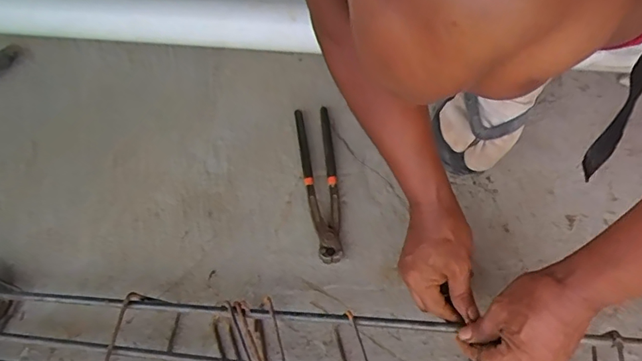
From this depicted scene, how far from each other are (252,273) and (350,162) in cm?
19.6

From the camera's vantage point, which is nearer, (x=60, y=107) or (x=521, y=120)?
(x=521, y=120)

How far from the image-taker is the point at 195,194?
2.088ft

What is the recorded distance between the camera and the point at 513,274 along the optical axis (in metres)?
0.550

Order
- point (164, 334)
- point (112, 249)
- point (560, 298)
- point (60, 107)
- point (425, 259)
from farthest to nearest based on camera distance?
point (60, 107)
point (112, 249)
point (164, 334)
point (425, 259)
point (560, 298)

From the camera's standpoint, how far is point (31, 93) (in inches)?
32.20

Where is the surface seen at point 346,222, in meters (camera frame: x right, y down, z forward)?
(0.032, 0.053, 0.597)

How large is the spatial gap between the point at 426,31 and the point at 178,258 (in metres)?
0.472

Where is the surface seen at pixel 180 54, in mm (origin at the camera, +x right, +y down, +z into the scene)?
(-227, -205, 762)

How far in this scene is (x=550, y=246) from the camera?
0.561m

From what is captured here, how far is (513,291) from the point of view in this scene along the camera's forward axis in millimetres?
398

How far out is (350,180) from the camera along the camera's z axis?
622 millimetres

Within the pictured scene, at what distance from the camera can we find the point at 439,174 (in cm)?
44.4

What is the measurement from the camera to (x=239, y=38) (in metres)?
0.696

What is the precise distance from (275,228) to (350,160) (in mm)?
137

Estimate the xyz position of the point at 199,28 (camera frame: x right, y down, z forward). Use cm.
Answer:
(-17.6, -22.2, 68.6)

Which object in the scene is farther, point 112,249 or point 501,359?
point 112,249

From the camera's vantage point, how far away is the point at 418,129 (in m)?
0.437

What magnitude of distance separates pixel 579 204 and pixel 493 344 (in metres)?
0.272

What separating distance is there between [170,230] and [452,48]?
489 mm

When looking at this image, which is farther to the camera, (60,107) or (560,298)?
(60,107)

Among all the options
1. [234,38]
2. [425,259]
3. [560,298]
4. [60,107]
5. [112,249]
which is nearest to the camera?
[560,298]

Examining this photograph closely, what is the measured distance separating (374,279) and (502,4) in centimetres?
40.7
